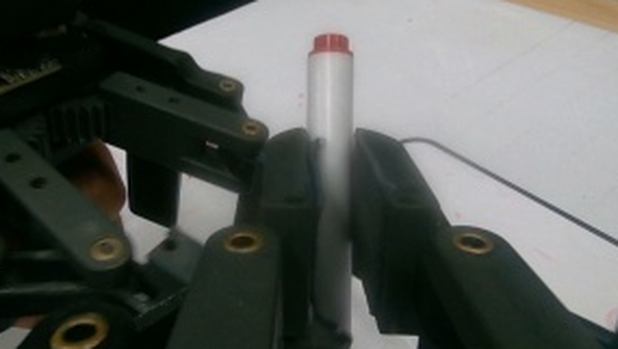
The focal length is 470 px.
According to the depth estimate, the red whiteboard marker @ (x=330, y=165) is 9.5 cm from the camera.
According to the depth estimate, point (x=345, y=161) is 9.6 cm from the camera.
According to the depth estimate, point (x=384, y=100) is 35.0 cm from the camera.
